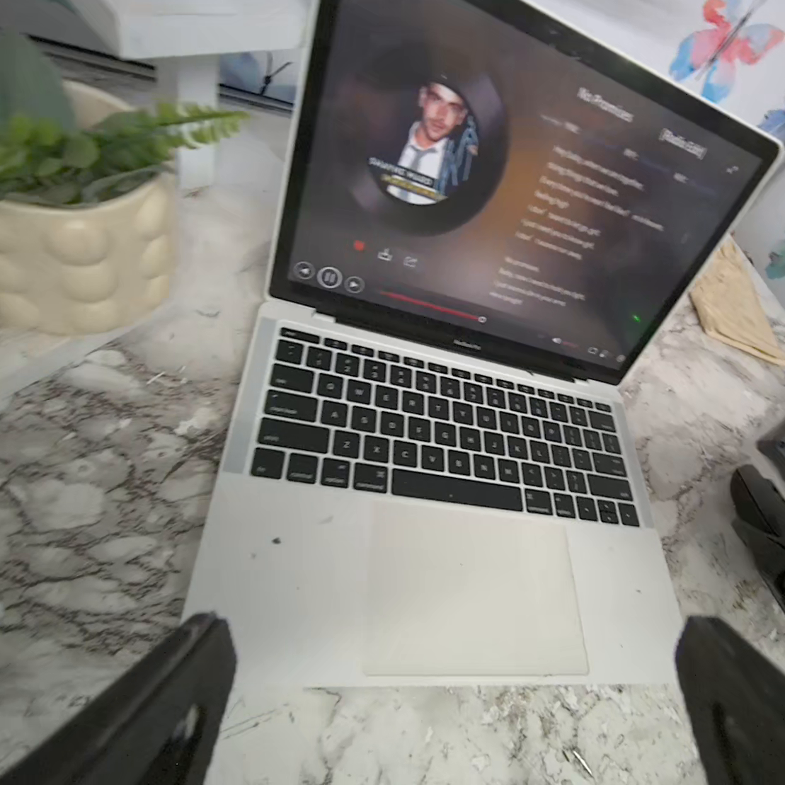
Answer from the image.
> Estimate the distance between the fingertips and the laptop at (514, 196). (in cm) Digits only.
26.0
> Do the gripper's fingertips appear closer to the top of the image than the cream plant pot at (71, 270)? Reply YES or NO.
NO
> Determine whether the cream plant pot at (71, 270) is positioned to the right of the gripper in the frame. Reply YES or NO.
NO
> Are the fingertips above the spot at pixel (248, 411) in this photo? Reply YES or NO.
NO
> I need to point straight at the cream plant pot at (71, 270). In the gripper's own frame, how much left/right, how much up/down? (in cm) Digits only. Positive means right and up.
-17.8, 2.6
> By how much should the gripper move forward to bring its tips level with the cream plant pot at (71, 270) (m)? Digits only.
0.156
